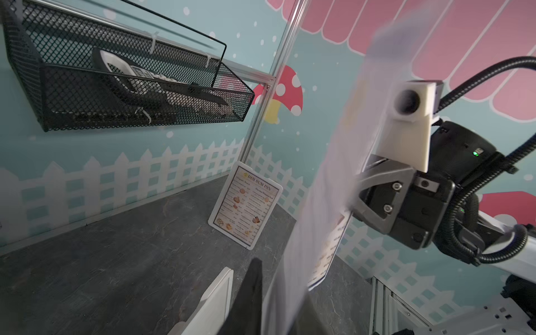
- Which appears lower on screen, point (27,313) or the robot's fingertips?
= point (27,313)
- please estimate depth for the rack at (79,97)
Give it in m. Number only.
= 0.223
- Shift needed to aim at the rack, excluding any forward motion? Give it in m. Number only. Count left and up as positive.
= (+0.228, +0.053)
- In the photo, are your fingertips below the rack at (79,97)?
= yes
